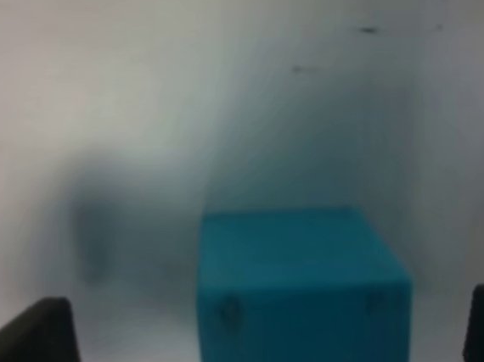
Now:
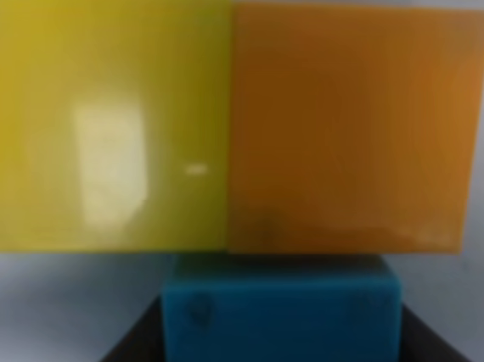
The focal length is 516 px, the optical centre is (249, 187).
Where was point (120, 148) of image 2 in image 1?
out of view
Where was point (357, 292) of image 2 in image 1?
moved
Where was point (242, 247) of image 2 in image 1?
out of view
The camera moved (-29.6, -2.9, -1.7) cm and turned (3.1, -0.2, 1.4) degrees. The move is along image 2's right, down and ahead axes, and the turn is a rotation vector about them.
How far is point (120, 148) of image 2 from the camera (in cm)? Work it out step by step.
In image 1: out of view, so can't triangulate
Depth: about 9.7 cm
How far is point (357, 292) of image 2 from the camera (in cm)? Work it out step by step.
In image 1: it moved, so can't triangulate
Depth: about 10.0 cm
